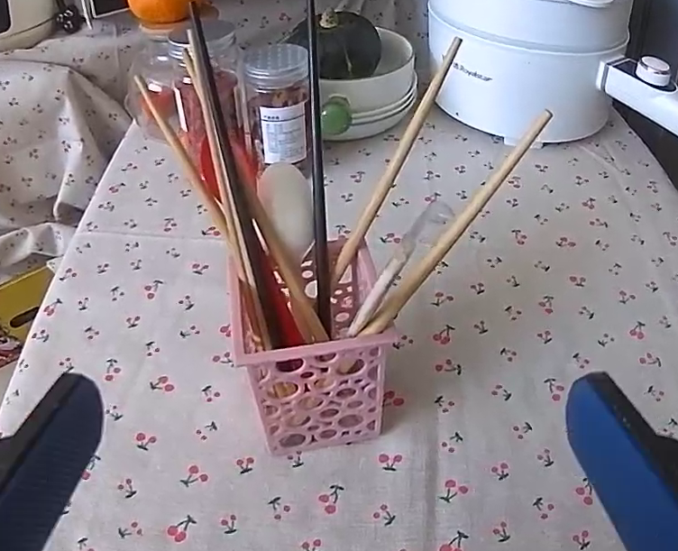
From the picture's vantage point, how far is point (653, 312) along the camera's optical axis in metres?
0.386

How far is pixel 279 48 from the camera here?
45.6 centimetres

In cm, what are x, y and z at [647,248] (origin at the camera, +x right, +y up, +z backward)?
(27.3, 1.9, -43.7)

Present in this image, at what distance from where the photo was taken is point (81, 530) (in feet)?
0.907

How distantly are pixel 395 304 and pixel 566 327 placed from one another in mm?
194

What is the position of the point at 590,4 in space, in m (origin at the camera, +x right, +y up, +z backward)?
(0.219, 0.227, -0.401)

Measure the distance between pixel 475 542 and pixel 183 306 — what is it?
0.263 metres

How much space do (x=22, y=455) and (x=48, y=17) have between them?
704 mm

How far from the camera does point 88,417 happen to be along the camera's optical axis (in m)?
0.104

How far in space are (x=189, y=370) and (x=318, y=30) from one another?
1.172 ft

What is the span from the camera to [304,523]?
0.288 meters

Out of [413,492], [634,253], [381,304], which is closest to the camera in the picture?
[381,304]

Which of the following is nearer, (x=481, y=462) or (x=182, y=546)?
(x=182, y=546)

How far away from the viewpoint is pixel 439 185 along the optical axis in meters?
0.504

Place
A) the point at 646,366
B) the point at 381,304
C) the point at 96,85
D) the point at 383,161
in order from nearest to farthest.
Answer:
1. the point at 381,304
2. the point at 646,366
3. the point at 383,161
4. the point at 96,85

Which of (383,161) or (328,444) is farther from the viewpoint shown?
(383,161)

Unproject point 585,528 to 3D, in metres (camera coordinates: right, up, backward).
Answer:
(0.140, -0.148, -0.273)

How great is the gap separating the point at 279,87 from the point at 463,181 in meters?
0.193

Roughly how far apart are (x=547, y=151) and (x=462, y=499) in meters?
0.388

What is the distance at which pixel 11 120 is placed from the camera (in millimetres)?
567

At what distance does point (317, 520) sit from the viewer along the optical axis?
0.290 m

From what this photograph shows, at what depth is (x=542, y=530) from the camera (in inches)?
10.87

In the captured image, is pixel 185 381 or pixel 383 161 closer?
pixel 185 381
